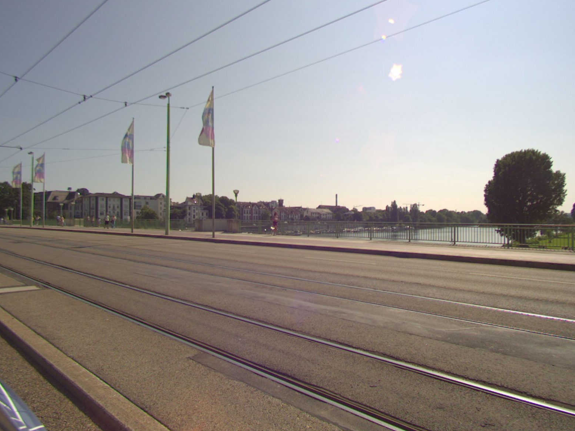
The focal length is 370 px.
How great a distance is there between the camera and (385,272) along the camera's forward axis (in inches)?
396

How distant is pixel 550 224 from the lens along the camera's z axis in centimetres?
1579

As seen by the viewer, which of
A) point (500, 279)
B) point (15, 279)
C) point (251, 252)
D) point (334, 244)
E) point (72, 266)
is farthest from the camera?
point (334, 244)

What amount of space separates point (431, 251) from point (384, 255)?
1916 mm

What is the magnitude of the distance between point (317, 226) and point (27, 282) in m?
18.3

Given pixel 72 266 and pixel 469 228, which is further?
pixel 469 228

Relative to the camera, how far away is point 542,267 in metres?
11.7

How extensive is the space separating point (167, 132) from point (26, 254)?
16447 mm

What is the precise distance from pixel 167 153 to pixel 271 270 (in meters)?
22.0

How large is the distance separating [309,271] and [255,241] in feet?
42.9

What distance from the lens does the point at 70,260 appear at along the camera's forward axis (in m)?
12.2

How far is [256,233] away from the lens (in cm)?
2878

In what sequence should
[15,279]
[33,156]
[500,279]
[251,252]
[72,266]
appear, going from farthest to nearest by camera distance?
1. [33,156]
2. [251,252]
3. [72,266]
4. [500,279]
5. [15,279]

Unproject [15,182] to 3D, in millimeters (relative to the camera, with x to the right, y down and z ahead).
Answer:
(-42243, -4982, 59043)

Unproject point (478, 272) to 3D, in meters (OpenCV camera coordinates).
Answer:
(5.42, 1.57, 10.32)

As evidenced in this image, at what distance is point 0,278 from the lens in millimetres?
8582

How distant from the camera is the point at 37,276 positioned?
8.99 m

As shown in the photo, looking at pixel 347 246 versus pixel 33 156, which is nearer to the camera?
pixel 347 246

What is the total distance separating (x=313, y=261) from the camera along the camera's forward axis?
12954 mm

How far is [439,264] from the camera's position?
12.6 meters

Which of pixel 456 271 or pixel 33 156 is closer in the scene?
pixel 456 271

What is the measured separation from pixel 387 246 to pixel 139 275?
1226 centimetres

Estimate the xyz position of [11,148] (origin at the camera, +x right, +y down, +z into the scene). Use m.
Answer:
(-15.88, -3.75, 21.82)
